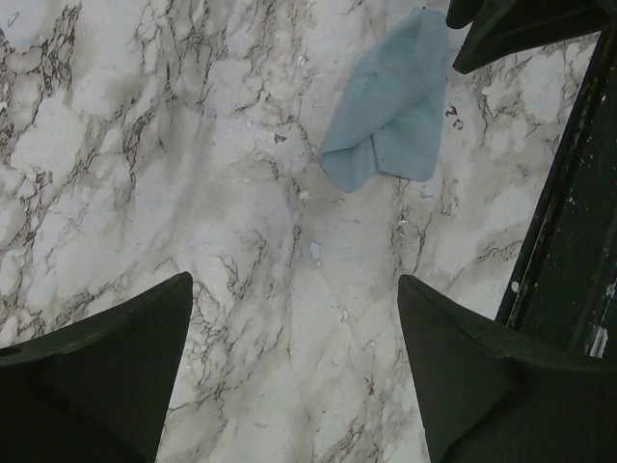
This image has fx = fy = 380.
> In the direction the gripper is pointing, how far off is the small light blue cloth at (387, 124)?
0.169 metres
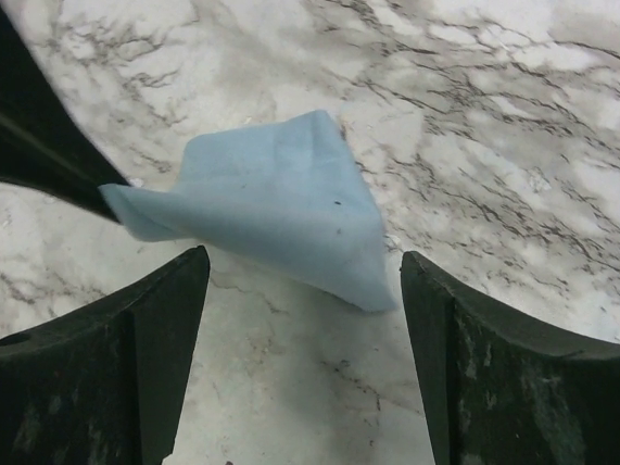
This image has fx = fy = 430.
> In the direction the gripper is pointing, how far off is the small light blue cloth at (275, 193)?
0.053 metres
